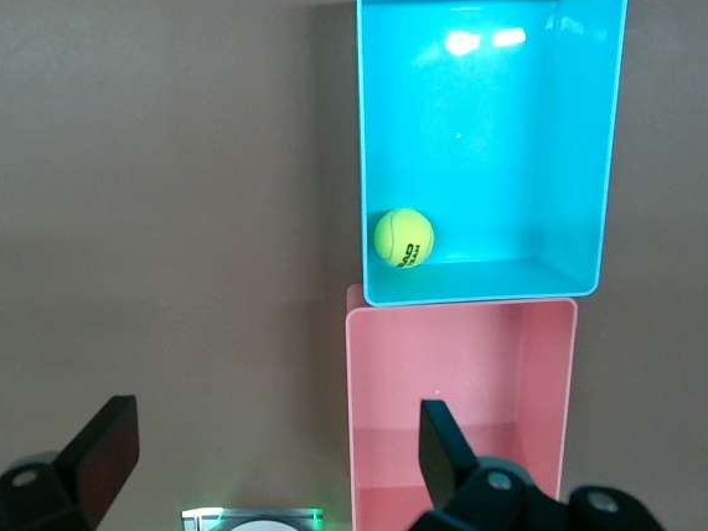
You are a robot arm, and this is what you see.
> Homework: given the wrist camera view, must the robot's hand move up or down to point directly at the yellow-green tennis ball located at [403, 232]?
up
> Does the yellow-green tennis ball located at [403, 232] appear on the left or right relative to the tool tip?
right
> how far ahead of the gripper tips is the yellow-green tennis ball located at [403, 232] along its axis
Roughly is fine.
35 cm
